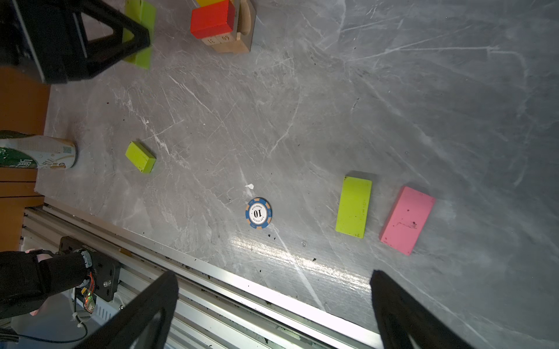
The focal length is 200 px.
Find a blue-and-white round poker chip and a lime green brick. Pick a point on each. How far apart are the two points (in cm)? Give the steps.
Blue-and-white round poker chip: at (259, 210), depth ≈ 27.3 cm
Lime green brick: at (138, 155), depth ≈ 35.4 cm
Offset in the image plane ≈ 23.5 cm
Depth offset = 35.4 − 27.3 = 8.1 cm
Distance = √(offset in the image plane² + depth offset²) = √(23.5² + 8.1²) = 24.9 cm
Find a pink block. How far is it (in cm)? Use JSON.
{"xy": [414, 204], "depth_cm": 19.7}
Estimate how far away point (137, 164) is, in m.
0.353
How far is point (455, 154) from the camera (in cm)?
20.0
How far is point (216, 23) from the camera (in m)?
0.249
